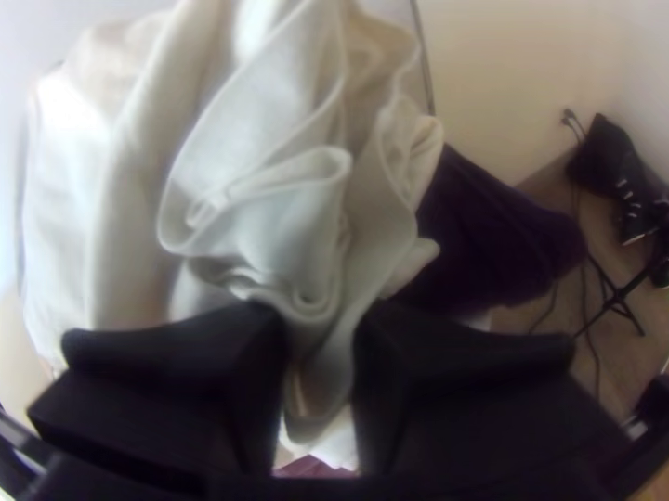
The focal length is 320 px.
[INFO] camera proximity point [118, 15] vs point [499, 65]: Point [118, 15].
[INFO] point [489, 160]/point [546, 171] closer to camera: Point [489, 160].
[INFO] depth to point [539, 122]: 75.2 centimetres.
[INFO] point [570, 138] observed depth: 89.1 centimetres.
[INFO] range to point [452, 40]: 46.8 centimetres.
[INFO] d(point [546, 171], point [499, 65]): 62.9 centimetres.
